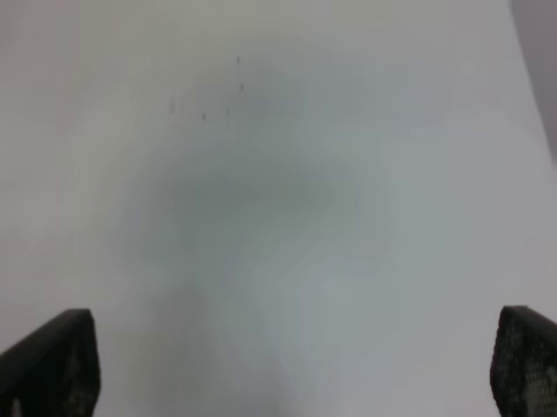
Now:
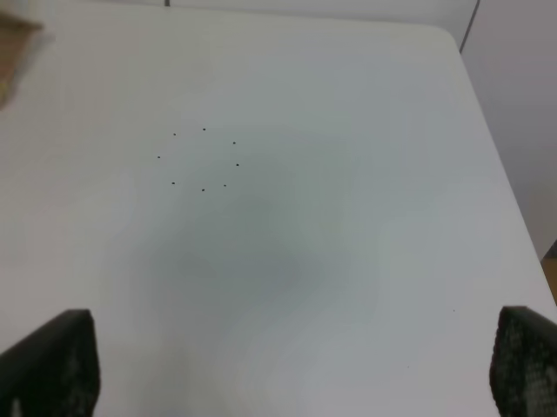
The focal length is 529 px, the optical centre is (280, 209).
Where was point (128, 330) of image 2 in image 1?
[124, 279]
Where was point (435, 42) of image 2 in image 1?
out of view
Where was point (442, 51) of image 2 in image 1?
out of view
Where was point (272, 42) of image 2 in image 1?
out of view
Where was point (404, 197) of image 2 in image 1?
[417, 135]
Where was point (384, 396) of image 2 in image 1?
[390, 348]
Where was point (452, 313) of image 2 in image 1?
[464, 261]
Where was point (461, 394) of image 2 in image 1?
[470, 347]
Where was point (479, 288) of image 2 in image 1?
[493, 235]
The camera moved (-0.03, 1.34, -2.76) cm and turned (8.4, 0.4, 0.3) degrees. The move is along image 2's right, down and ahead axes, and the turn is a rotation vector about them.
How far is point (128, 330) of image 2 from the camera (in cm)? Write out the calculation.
In image 1: (124, 279)
Lens distortion: small
With the camera's turn undone = (124, 279) rotated by (-8.4, -0.4, -0.3) degrees = (116, 361)
Disparity in y = 361 - 330 = 31 px
Pixels from centre = 361 - 209 = 152 px
Depth = (focal length * move down - pixels from centre * move ahead) / disparity = (529 * 1.34 - 152 * (-2.76)) / 31 = (708.86 - (-419.52)) / 31 = 1128.38 / 31 = 36.4 cm
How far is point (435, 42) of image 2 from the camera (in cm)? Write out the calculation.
In image 1: out of view, so can't triangulate
Estimated depth ≈ 63.5 cm
